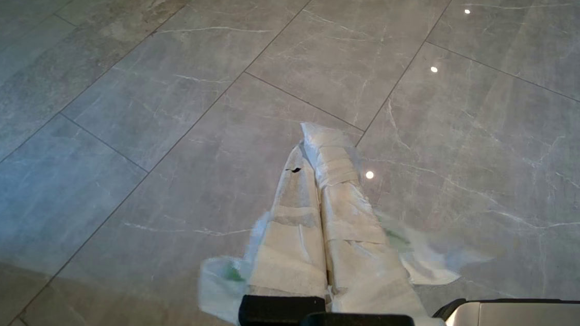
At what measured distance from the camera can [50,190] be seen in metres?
0.833

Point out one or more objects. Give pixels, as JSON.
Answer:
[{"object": "trash bag", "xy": [220, 285]}]

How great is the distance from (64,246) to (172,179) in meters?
0.291

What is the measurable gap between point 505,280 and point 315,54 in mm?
774

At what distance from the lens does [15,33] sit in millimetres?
1125

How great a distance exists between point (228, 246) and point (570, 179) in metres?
0.843

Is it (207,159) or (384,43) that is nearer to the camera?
(207,159)

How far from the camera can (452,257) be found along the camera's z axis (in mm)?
736

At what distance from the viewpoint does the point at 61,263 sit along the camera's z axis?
74.3 centimetres

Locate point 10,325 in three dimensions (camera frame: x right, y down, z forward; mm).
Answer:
(-589, 342, 675)

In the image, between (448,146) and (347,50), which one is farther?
(347,50)

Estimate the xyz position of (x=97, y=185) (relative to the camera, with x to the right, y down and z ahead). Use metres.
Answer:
(-0.494, 0.057, 0.836)

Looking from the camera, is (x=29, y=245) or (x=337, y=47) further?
(x=337, y=47)

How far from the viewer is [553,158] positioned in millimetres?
852

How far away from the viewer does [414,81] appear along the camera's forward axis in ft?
3.214

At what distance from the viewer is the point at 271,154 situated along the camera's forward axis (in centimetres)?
87.0

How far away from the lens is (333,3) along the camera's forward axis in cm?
115.5

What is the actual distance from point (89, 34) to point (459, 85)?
119.1cm
